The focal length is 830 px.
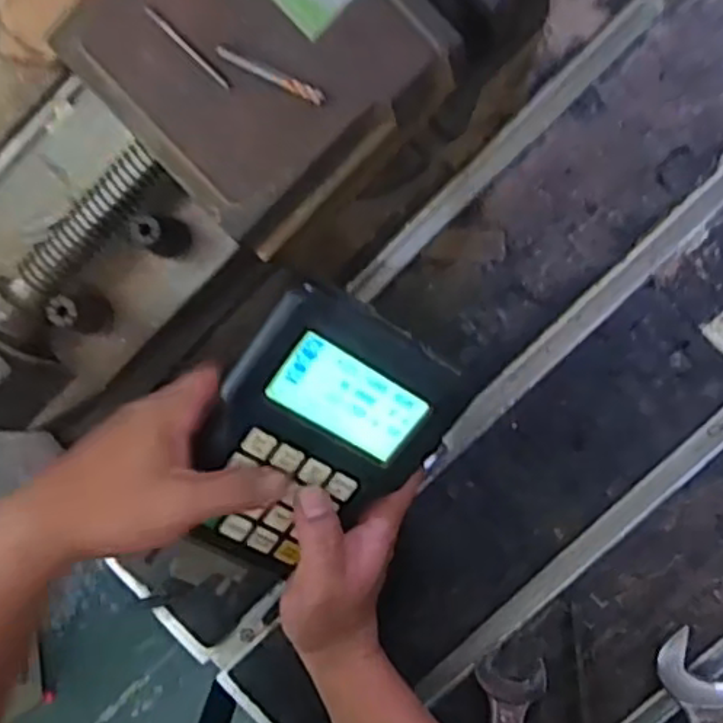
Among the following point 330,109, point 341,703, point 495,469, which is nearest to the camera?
point 330,109

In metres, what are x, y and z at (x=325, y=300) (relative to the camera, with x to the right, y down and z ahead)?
(-0.016, -0.027, 0.389)

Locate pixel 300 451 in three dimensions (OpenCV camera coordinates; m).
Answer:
(-0.029, 0.045, 0.409)

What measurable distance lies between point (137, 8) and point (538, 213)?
0.728 feet

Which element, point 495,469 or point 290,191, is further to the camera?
point 495,469

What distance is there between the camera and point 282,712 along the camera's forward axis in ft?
1.622

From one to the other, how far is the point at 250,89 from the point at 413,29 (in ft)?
0.251

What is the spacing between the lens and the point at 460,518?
472 millimetres

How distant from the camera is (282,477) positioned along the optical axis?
0.408 meters

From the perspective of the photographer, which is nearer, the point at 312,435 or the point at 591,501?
the point at 312,435

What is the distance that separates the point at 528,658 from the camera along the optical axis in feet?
1.519

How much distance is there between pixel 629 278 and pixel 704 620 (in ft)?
0.659

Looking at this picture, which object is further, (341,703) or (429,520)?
(429,520)

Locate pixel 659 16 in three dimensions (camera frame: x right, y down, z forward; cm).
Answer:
(16.4, -18.7, 46.0)

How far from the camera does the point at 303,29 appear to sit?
38.5 cm

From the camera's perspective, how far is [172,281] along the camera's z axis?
44.0cm

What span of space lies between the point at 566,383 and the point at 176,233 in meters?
0.221

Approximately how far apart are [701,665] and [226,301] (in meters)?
0.341

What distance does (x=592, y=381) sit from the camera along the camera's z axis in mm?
458

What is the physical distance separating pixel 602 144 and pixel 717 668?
0.307 m

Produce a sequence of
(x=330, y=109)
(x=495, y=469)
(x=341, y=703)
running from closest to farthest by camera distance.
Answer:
1. (x=330, y=109)
2. (x=341, y=703)
3. (x=495, y=469)

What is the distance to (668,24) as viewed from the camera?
18.00 inches

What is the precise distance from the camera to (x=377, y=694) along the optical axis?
41.9 cm
